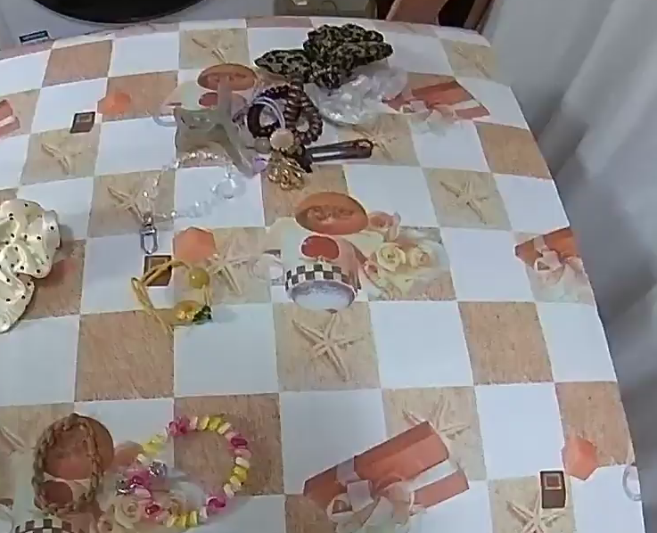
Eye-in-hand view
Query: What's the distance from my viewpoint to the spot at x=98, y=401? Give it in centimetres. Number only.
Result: 31.4
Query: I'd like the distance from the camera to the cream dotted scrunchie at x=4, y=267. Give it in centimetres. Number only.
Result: 31.9
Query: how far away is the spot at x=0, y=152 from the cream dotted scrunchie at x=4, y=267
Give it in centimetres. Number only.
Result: 15.9
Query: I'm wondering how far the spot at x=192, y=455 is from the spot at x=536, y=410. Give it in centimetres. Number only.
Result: 23.2
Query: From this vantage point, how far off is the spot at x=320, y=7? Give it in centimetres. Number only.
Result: 108.9
